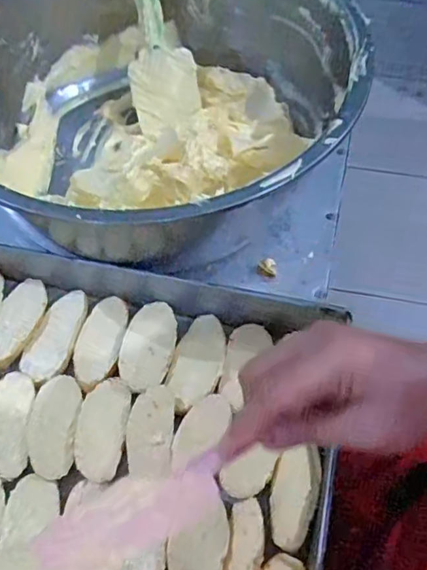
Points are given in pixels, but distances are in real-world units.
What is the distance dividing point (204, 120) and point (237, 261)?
0.133 meters

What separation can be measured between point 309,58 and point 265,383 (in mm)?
406

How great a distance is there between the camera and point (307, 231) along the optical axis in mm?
537

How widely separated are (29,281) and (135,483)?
8.61 inches

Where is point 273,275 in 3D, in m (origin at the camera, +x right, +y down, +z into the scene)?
(0.057, -0.008, 0.512)

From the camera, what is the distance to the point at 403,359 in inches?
10.24

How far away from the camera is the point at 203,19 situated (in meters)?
0.635

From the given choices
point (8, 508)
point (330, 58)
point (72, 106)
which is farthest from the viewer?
point (72, 106)

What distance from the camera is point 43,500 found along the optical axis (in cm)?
37.1

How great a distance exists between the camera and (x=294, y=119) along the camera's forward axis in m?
0.583

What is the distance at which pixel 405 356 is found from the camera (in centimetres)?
26.2

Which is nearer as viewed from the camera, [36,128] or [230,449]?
[230,449]

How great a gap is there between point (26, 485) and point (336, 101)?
1.417 ft

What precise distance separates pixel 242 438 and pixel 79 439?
186 mm

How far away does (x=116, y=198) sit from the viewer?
475 mm

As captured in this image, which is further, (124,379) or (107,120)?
(107,120)

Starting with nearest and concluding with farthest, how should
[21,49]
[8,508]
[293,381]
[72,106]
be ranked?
[293,381] → [8,508] → [21,49] → [72,106]

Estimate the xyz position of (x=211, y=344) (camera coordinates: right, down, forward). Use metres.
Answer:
(-0.002, 0.052, 0.450)

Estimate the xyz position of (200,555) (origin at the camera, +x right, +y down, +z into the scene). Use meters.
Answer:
(-0.009, 0.195, 0.354)

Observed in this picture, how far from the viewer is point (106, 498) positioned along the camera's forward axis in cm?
36.9

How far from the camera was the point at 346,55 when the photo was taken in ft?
1.610

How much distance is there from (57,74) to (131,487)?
0.479 m
